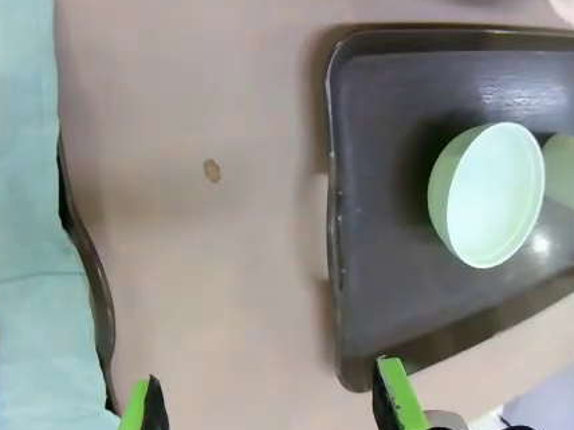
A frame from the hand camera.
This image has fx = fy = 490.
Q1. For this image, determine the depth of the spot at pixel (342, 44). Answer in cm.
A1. about 30.8 centimeters

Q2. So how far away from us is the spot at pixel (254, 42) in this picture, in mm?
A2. about 307 millimeters

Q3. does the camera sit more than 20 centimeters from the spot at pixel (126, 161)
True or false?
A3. true

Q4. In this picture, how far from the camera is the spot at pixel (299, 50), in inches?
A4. about 12.8 inches

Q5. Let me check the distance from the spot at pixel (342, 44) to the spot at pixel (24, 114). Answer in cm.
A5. about 20.2 centimeters

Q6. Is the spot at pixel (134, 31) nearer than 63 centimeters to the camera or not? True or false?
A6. true

